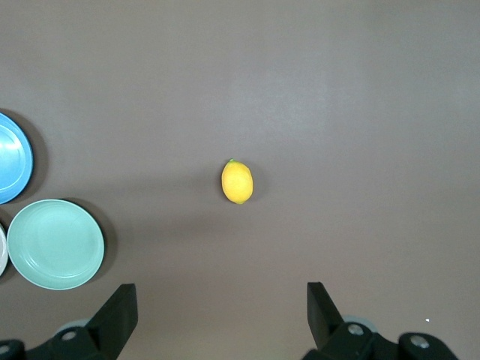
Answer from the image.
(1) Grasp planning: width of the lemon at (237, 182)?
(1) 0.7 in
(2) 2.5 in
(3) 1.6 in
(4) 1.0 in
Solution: 2
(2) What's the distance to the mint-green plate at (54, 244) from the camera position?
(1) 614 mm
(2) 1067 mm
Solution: 1
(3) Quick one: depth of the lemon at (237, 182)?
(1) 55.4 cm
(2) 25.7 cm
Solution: 1
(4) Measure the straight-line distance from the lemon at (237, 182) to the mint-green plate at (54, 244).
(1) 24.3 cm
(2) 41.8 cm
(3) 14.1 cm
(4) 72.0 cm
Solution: 2
